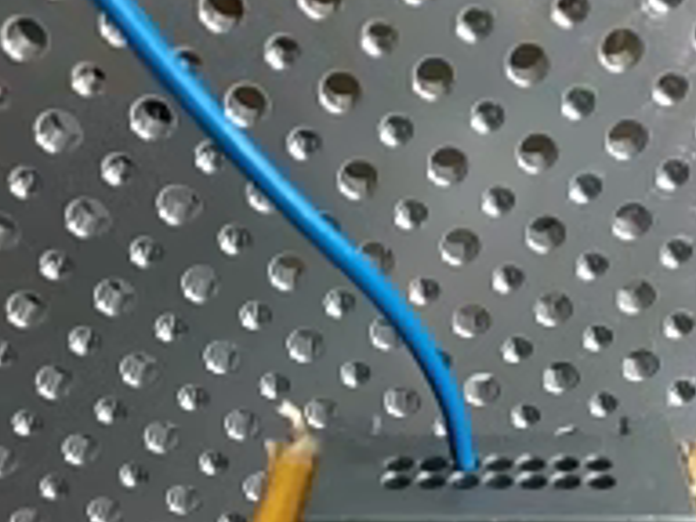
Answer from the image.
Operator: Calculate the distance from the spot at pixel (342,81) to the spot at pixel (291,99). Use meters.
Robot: About 0.012 meters.
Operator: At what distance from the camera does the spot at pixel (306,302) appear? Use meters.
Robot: It's 0.259 meters away.
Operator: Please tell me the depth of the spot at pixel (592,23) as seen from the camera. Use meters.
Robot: Somewhere near 0.227 meters.
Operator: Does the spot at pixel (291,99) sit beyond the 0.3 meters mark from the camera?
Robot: no
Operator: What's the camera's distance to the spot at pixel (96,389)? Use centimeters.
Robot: The spot at pixel (96,389) sits about 27.1 centimeters away.
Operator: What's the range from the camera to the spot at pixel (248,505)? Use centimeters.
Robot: It's about 28.7 centimeters away.
